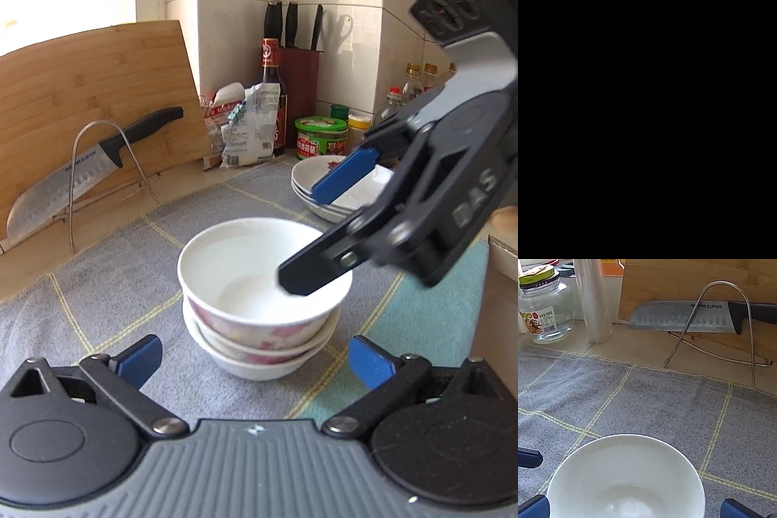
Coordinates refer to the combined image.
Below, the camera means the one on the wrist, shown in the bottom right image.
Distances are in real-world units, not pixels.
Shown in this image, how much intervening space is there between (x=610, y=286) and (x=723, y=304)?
249 millimetres

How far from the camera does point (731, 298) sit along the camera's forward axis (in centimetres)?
34.3

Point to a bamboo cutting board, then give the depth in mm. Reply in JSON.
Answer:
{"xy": [744, 264], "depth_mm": 326}

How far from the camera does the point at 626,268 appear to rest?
16.17 inches

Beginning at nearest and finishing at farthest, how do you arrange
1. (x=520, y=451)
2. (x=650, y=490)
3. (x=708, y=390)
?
(x=520, y=451) → (x=650, y=490) → (x=708, y=390)

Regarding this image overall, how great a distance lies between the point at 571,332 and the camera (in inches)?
21.20

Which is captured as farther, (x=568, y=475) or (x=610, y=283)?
(x=610, y=283)

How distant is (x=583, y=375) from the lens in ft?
1.336

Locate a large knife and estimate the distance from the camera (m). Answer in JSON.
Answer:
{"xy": [716, 314], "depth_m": 0.358}

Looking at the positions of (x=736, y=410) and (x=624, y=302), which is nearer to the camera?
(x=736, y=410)

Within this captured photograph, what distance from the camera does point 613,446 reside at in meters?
0.205

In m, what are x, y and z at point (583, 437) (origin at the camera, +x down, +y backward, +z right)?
(0.060, -0.320, -0.080)

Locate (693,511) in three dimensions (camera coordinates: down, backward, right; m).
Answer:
(0.083, -0.166, 0.033)

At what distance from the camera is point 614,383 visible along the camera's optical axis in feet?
1.297

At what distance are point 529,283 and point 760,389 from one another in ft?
1.443

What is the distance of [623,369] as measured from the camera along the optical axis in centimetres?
41.1

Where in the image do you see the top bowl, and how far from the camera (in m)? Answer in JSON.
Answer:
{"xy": [625, 507], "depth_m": 0.209}

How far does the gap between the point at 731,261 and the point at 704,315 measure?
92 mm

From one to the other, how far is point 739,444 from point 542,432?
25.1 centimetres

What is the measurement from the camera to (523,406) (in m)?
0.369
